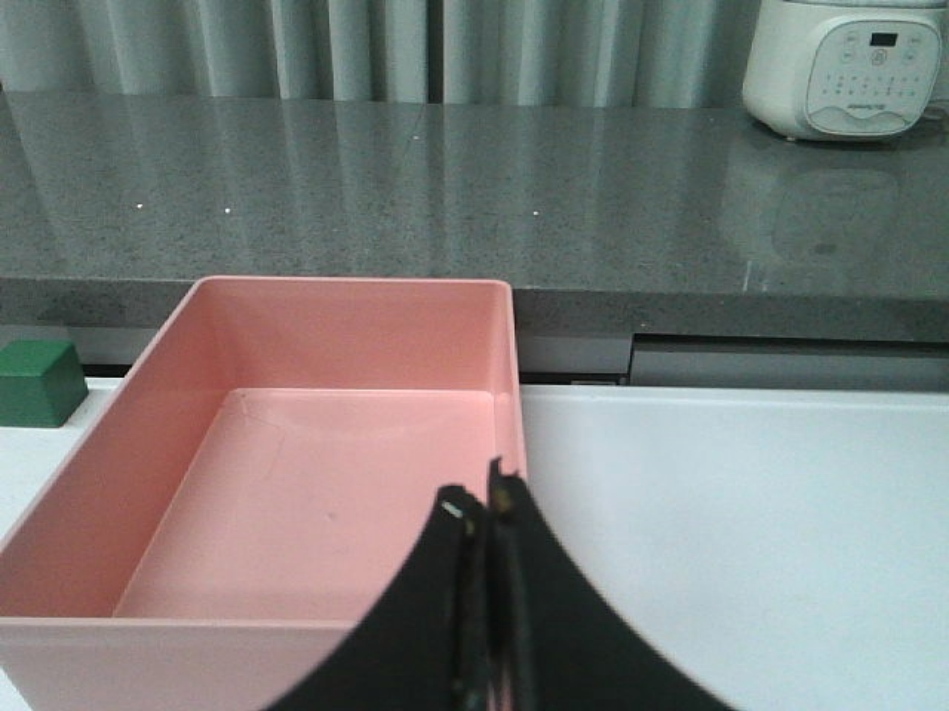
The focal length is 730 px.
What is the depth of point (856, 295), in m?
0.58
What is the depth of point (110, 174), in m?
0.80
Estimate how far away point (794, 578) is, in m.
0.45
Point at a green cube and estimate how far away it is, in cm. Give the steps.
Position in the image: (40, 371)
Endpoints: (43, 341), (43, 425)
Apparent span = 425 - 341 = 84 px
Physical span ≈ 6.6 cm
Depth = focal length · physical span / apparent span = 730 · 6.6 / 84 = 57.4 cm
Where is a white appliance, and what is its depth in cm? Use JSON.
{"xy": [841, 70], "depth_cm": 87.8}
